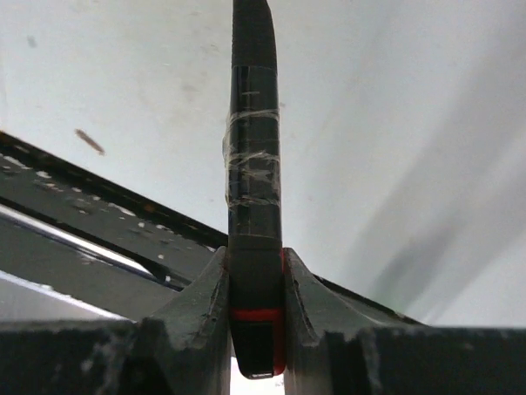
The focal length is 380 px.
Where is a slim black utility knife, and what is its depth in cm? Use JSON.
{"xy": [252, 130], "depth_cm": 12.7}
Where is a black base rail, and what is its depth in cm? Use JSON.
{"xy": [16, 174], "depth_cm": 33.0}
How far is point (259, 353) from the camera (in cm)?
11.4
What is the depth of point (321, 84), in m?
0.31
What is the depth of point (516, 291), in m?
0.42
